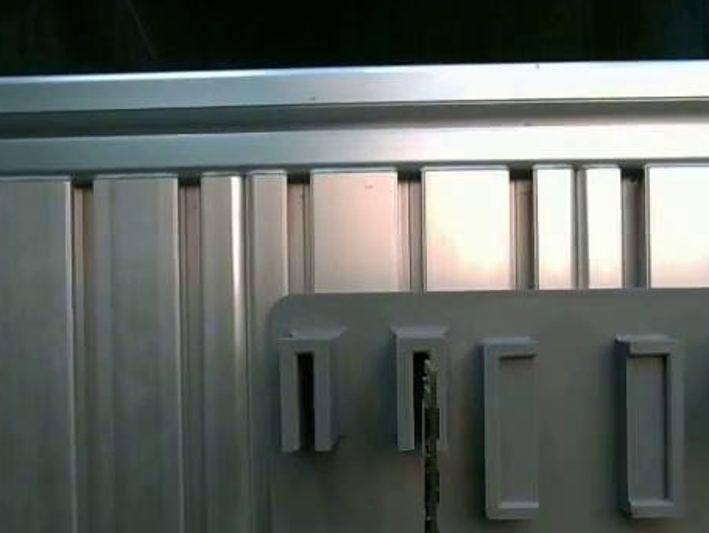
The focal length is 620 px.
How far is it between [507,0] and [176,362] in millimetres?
954

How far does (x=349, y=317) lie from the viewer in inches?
8.48

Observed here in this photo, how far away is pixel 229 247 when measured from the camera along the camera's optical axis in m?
0.226

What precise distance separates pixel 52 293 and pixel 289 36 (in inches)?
34.66

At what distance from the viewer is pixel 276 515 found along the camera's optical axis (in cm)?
21.2

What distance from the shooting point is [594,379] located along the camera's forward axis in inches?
8.13

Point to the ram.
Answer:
(432,457)

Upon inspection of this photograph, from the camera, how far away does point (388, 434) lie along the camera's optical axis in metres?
0.211

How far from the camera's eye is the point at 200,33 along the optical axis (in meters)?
1.040

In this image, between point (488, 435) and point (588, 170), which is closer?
point (488, 435)

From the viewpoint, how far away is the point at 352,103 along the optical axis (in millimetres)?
225

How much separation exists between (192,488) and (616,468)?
5.90 inches

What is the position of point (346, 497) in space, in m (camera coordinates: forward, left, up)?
(0.210, 0.003, -0.081)

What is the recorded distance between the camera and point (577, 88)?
22.0 centimetres

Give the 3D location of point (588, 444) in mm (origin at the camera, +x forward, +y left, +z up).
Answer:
(205, -81, -62)

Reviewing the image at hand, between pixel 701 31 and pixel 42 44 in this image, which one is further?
pixel 42 44

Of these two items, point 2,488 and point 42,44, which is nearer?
point 2,488

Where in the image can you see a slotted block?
(419, 387)

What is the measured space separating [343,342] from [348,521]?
63 mm
